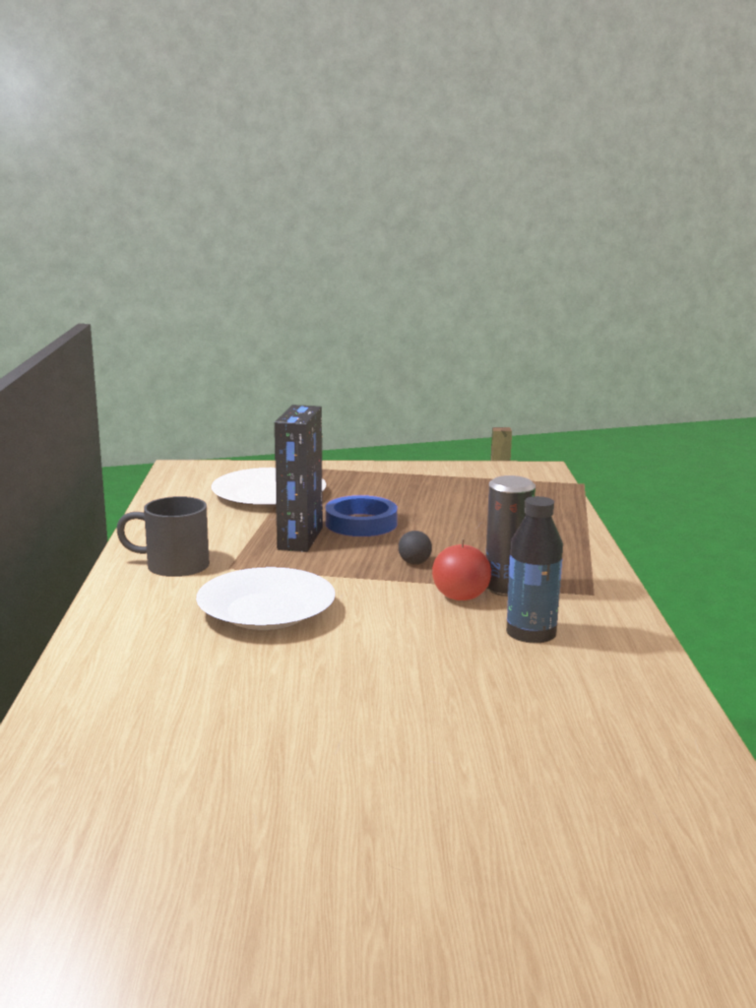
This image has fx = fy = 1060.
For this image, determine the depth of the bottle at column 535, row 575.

around 3.6 feet

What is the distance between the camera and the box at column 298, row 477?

around 4.4 feet

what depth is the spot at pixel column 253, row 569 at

around 4.1 feet

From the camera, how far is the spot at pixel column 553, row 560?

around 3.6 feet

